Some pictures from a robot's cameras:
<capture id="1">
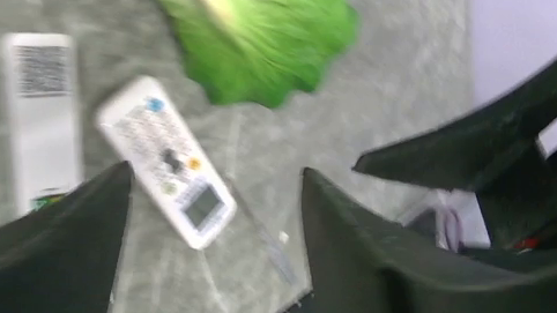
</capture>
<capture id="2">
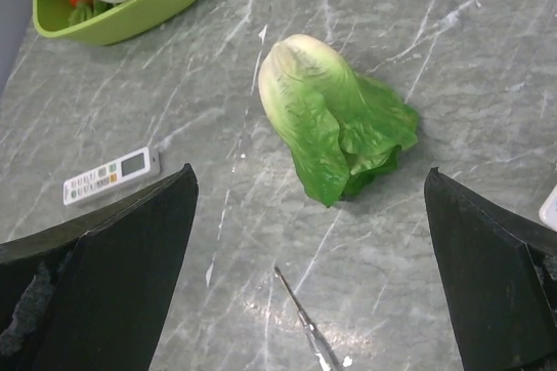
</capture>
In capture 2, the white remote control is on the left.
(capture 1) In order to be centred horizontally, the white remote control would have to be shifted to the right.
